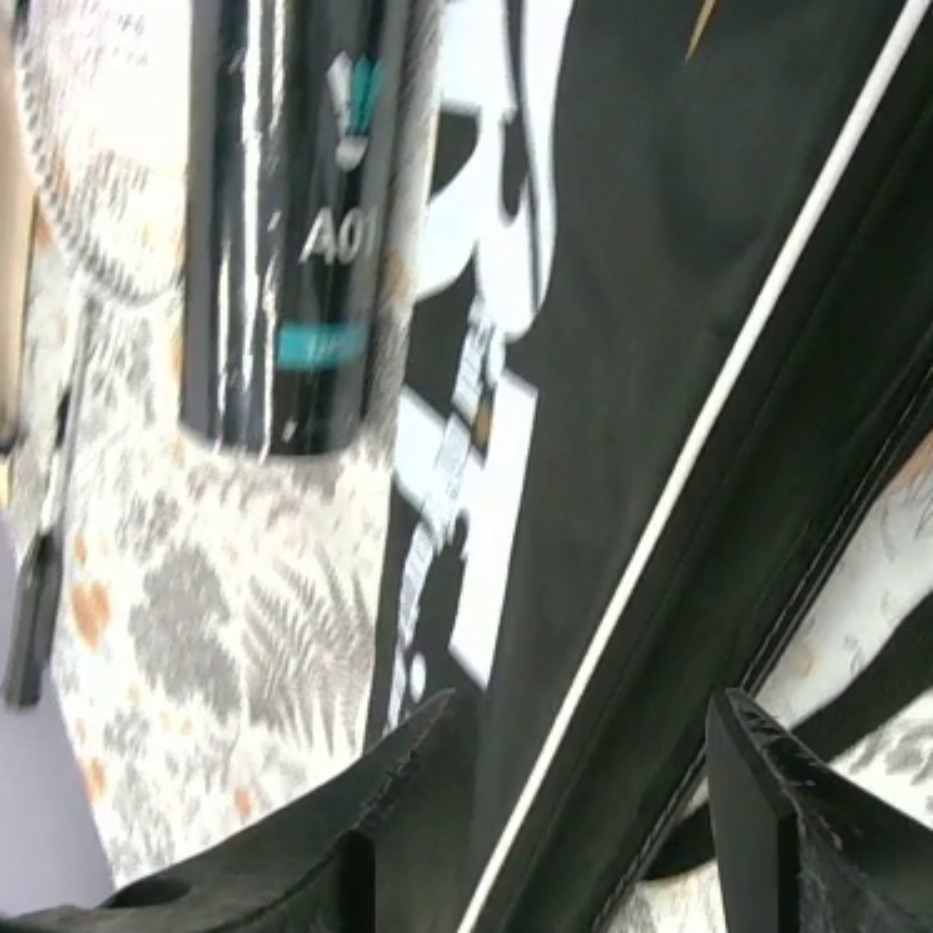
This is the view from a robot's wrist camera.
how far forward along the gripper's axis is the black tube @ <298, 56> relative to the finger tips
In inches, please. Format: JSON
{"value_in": 8.9}
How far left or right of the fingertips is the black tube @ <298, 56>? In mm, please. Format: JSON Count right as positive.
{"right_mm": -85}
